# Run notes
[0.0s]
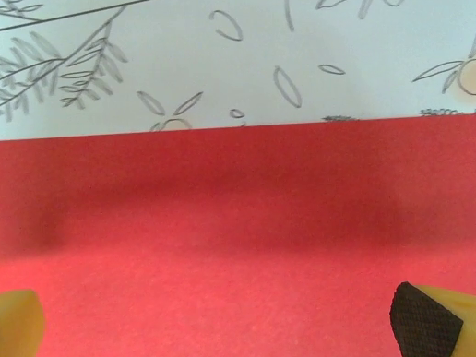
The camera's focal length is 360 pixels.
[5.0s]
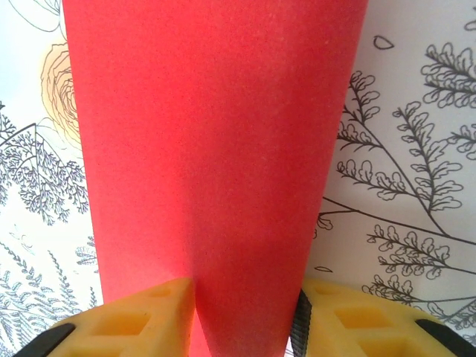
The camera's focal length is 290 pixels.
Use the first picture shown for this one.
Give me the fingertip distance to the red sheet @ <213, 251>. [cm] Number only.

2.2

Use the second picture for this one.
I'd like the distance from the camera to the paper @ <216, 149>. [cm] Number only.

7.4

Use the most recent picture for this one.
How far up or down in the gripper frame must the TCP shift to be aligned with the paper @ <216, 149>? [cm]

4.7 up

